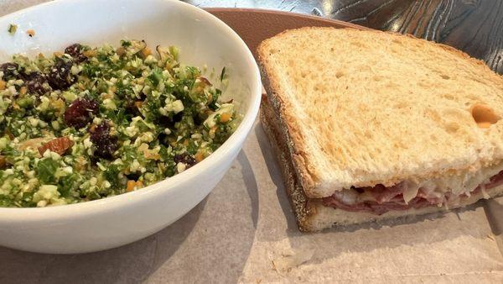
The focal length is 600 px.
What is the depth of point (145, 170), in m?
0.244
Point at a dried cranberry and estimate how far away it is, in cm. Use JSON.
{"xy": [103, 140], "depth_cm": 24.9}
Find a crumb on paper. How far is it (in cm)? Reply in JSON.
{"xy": [292, 260], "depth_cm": 29.3}
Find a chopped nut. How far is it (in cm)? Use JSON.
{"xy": [57, 145], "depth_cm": 24.6}
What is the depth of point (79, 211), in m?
0.211
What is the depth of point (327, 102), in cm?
33.7
